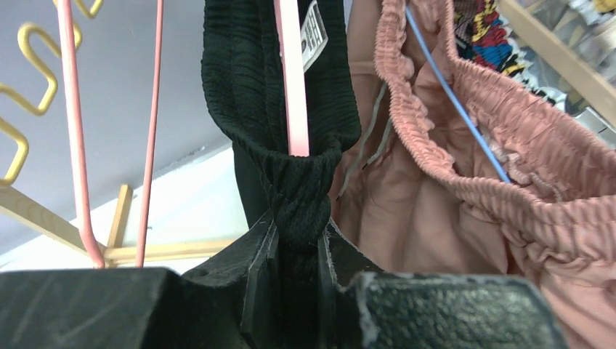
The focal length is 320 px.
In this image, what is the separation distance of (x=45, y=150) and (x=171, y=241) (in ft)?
0.750

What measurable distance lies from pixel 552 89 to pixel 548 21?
0.178 ft

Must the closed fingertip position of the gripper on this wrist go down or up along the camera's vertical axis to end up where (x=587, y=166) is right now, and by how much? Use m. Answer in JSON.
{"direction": "up", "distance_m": 0.022}

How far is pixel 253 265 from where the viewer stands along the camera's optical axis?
0.080 m

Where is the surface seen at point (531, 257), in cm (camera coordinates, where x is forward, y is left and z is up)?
(15.9, -11.2, -4.1)

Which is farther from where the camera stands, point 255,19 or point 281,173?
point 255,19

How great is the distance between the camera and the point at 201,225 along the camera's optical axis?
567 mm

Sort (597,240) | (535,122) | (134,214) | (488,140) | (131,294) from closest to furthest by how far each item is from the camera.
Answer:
(131,294)
(597,240)
(535,122)
(488,140)
(134,214)

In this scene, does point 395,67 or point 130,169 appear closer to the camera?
point 395,67

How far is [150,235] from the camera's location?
554mm

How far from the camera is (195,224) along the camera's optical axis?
569mm

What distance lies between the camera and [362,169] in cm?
36.5

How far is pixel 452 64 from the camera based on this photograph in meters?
0.226

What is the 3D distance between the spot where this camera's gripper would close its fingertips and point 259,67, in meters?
0.068

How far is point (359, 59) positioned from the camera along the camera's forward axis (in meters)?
0.349

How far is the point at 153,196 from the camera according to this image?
593 mm

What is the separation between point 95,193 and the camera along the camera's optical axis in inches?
22.30

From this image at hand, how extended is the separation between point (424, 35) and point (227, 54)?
8.17 inches

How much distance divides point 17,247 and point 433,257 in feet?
2.159

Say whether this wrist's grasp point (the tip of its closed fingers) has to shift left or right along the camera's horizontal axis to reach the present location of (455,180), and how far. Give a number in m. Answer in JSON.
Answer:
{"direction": "right", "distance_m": 0.090}

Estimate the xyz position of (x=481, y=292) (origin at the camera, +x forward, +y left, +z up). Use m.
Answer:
(0.033, -0.018, -0.012)

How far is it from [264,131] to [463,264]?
19.5cm

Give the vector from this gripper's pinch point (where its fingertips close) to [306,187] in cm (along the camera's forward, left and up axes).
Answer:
(-4.5, -0.3, 1.3)

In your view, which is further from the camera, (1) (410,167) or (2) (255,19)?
(1) (410,167)

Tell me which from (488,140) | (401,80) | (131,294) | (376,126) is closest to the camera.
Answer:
(131,294)

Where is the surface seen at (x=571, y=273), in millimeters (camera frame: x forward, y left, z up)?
(138, -114, -42)

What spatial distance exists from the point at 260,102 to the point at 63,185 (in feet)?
1.834
